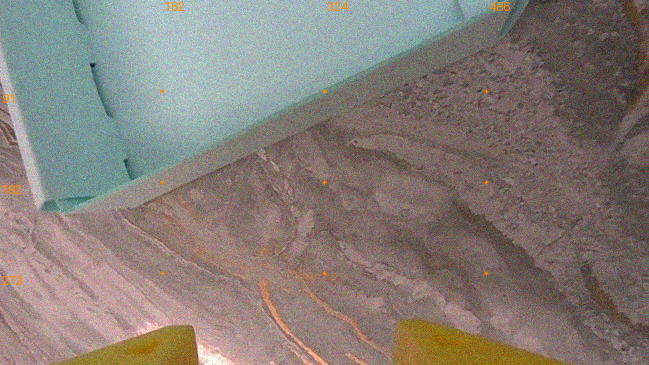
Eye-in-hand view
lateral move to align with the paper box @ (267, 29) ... 0.01 metres left.
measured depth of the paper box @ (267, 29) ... 0.17 metres.
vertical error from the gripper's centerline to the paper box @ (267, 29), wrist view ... 0.05 metres up.
